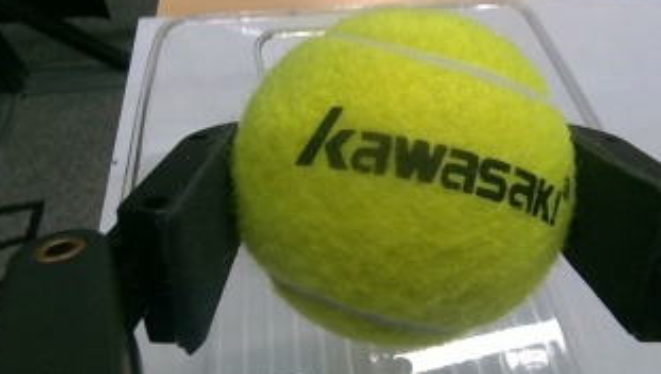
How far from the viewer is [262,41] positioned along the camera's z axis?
0.683 feet

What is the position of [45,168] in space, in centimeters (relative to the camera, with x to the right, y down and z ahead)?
(-65.1, -4.1, 111.2)

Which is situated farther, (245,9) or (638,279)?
(245,9)

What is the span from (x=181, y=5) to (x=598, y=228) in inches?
14.46

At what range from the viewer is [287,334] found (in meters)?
0.187

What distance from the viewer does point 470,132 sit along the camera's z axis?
60 mm

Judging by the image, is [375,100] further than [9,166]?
No

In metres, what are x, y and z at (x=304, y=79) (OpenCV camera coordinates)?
(-0.003, -0.015, 0.067)

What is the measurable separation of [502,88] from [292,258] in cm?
3.9

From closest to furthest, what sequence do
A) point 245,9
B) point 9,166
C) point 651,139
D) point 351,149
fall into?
1. point 351,149
2. point 651,139
3. point 245,9
4. point 9,166

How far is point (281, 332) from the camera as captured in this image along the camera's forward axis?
0.188m

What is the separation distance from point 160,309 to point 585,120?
0.263 metres

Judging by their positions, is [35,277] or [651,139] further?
[651,139]

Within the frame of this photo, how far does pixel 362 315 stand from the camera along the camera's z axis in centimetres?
6.9

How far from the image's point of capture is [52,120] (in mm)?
1204

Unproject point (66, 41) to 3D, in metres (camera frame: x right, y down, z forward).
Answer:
(-0.653, -0.363, 1.207)

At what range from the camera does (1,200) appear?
1.061 meters

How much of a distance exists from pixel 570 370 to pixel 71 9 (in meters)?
1.340

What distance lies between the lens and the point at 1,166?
112.0 cm

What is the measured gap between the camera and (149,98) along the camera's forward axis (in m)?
0.211

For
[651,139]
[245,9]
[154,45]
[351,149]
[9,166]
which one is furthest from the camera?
[9,166]

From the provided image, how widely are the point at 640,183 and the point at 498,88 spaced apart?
32mm
